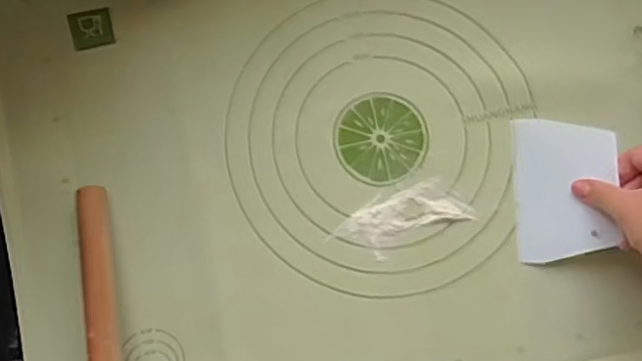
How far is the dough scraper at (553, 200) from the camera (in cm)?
52.6
